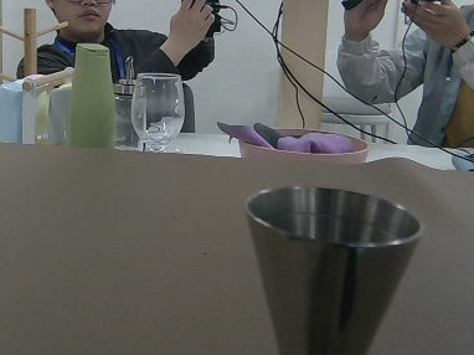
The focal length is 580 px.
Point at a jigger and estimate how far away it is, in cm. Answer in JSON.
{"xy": [335, 248], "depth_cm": 13.8}
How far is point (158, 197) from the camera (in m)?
0.553
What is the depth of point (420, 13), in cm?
125.8
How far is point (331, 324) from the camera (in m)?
0.149
